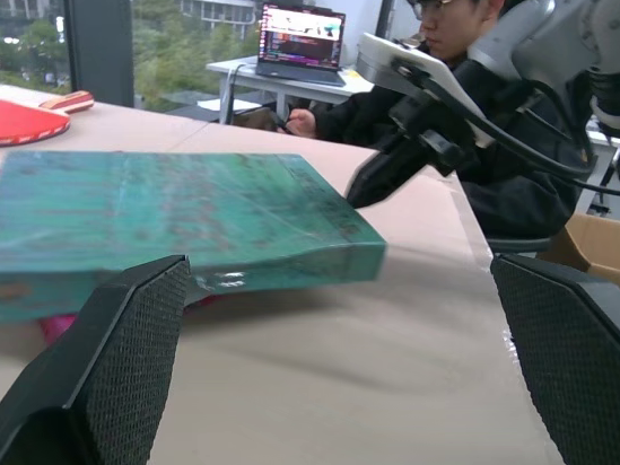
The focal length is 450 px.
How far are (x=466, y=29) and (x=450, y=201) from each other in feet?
1.892

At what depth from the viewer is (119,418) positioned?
0.065 m

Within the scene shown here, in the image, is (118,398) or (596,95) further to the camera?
(596,95)

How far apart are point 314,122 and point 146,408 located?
1.048 m

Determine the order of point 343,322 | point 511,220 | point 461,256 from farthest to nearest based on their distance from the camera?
point 511,220
point 461,256
point 343,322

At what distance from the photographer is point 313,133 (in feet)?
3.549

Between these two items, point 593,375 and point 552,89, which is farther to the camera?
point 552,89

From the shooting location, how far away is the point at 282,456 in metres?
0.206

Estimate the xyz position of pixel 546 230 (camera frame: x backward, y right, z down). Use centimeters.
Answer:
(-83.8, 44.2, -0.3)

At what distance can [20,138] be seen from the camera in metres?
0.508

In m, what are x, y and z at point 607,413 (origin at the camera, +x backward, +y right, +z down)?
(-0.065, 0.043, 0.027)

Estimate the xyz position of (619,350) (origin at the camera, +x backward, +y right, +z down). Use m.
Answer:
(-0.064, 0.044, 0.017)

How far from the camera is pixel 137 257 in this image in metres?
0.243

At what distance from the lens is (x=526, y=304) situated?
0.286 ft

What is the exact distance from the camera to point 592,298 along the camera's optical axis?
0.071 metres

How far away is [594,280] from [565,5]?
283mm

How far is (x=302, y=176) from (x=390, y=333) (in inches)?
6.11

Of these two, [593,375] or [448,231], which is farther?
[448,231]

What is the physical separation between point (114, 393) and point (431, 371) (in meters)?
0.241

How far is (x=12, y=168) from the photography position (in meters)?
0.313

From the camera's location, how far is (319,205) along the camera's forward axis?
0.336 m

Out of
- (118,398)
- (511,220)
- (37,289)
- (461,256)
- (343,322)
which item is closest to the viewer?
(118,398)

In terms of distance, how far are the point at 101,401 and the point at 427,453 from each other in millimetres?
201
